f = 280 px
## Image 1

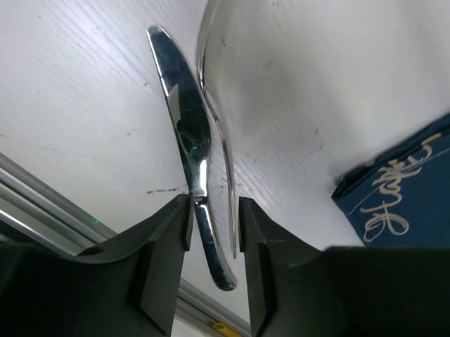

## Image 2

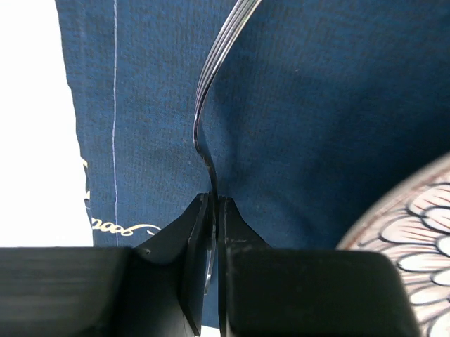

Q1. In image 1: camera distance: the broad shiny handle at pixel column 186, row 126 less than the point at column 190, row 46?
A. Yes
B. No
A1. B.

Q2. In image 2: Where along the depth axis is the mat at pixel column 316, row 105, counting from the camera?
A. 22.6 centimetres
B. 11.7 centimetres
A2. B.

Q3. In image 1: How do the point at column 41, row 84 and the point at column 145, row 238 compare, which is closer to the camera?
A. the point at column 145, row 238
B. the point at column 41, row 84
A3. A.

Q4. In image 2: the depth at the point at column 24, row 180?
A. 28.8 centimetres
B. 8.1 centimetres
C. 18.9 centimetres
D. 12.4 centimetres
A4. C.

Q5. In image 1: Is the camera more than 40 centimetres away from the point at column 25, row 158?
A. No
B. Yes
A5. A.

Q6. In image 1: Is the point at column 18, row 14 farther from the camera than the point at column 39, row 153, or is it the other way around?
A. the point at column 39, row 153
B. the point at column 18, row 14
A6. A.

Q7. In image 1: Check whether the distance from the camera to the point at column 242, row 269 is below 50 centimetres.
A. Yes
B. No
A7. A.

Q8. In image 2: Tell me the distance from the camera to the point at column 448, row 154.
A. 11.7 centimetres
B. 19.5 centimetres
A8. A.

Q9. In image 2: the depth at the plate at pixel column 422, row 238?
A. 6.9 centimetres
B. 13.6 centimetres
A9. B.

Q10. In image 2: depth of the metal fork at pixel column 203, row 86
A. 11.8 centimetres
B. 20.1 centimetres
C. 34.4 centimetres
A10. A.

